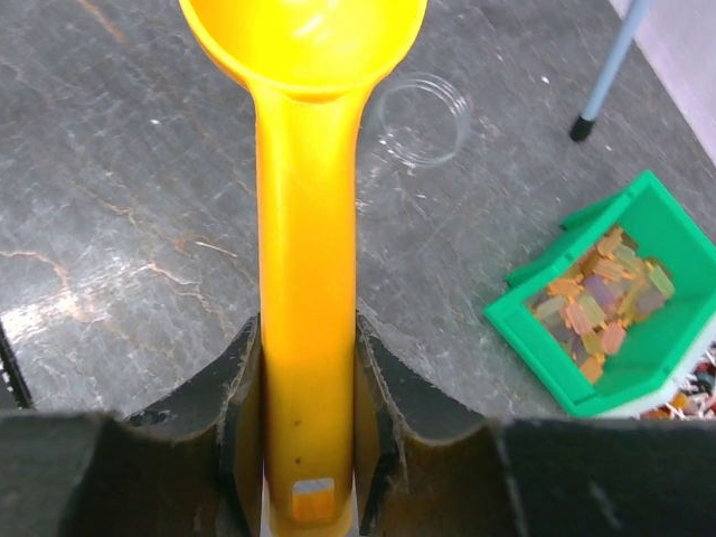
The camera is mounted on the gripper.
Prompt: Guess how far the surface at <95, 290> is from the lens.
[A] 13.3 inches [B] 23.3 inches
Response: [A] 13.3 inches

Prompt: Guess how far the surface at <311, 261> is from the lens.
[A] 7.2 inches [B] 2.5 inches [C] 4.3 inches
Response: [C] 4.3 inches

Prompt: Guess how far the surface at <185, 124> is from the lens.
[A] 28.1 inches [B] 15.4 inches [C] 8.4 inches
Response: [B] 15.4 inches

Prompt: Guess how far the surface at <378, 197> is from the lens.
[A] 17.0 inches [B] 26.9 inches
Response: [A] 17.0 inches

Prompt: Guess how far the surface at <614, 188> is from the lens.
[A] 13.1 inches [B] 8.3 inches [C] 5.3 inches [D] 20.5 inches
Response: [D] 20.5 inches

